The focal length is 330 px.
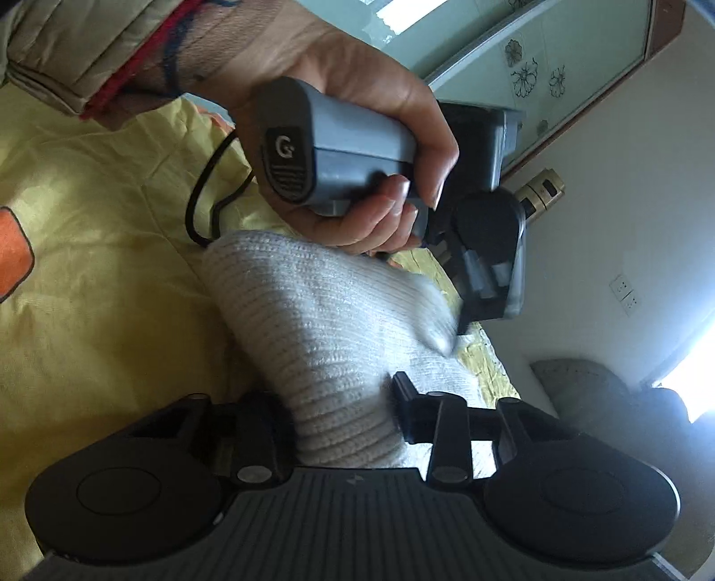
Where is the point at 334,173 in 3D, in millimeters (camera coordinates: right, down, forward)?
(-7, -47, 117)

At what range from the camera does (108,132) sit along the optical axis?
14.4 centimetres

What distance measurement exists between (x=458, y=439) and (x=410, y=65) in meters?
0.868

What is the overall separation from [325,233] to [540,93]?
1266 mm

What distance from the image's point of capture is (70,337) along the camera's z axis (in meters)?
0.083

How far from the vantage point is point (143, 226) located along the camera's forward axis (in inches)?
5.50

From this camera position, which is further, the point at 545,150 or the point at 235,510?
the point at 545,150

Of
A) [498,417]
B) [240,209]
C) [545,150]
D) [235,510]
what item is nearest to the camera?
[235,510]

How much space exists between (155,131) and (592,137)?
1694 mm

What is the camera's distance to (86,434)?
7.2 cm

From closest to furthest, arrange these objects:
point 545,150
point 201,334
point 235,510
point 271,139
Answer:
point 235,510 → point 271,139 → point 201,334 → point 545,150

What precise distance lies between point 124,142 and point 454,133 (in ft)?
0.653

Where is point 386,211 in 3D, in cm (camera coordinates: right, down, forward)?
(1.4, -3.7, 13.9)

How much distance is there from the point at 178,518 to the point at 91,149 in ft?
0.620

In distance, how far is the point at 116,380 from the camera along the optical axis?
0.299 ft

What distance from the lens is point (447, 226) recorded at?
198 millimetres

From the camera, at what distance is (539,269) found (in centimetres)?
125.1

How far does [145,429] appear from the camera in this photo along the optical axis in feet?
0.226

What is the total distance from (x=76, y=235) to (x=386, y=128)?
0.461 ft

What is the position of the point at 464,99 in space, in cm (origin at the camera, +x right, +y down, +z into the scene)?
(32.8, -58.6, 81.4)

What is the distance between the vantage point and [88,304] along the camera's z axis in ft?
0.314

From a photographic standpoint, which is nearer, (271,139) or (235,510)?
(235,510)

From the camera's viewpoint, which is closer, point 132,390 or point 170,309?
point 132,390
